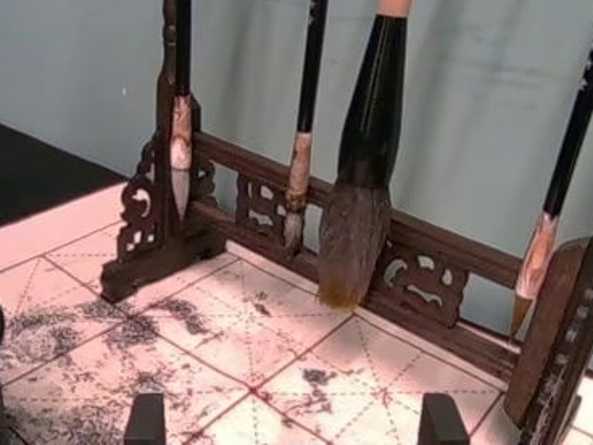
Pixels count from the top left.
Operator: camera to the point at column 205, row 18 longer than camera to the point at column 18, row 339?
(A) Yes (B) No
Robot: A
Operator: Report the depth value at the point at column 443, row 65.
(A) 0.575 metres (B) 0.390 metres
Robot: B
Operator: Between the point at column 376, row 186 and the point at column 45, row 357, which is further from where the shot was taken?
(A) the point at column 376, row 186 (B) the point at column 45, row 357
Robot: B
